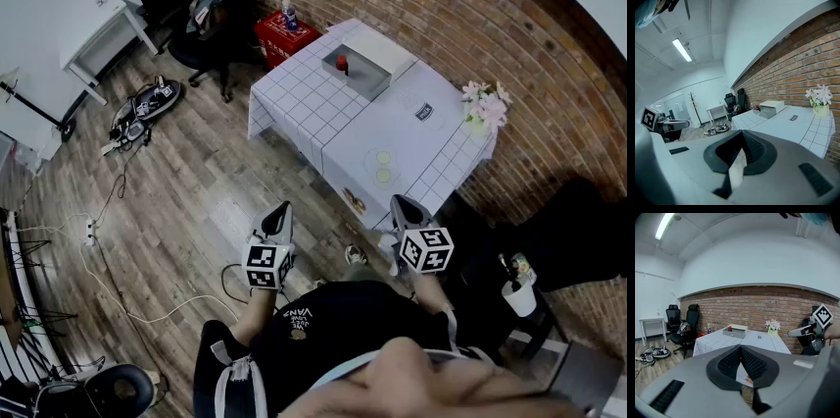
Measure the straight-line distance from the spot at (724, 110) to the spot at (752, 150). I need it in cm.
Around 277 cm, point to point.
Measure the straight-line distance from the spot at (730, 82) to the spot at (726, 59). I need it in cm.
Around 94 cm, point to point.
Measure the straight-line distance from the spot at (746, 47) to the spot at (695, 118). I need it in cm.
Around 359 cm, point to point.
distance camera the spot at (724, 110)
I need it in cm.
Approximately 276 cm.
